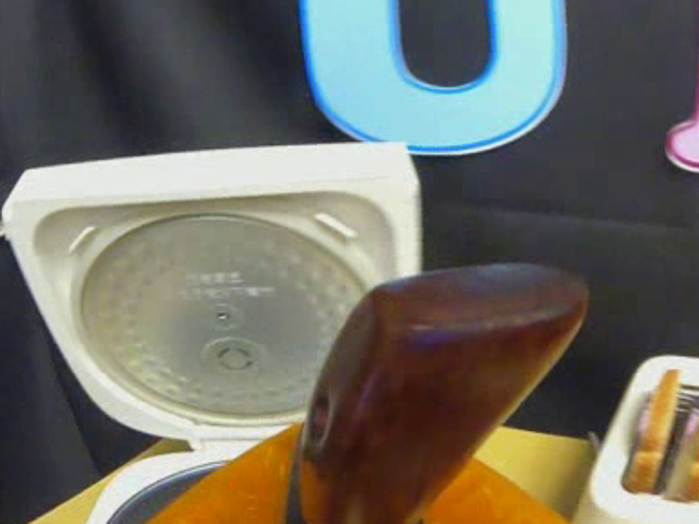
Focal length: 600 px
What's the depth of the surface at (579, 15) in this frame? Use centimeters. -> It's roughly 48.1 centimeters from the lens.
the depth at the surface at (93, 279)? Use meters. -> Looks like 0.328 meters.
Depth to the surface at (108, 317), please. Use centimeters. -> The depth is 34.8 centimeters.
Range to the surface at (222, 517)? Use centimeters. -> The surface at (222, 517) sits about 10.0 centimeters away.
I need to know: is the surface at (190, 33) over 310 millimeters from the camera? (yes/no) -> Yes.
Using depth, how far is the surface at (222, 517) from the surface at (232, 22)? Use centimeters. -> That's roughly 63.4 centimeters.
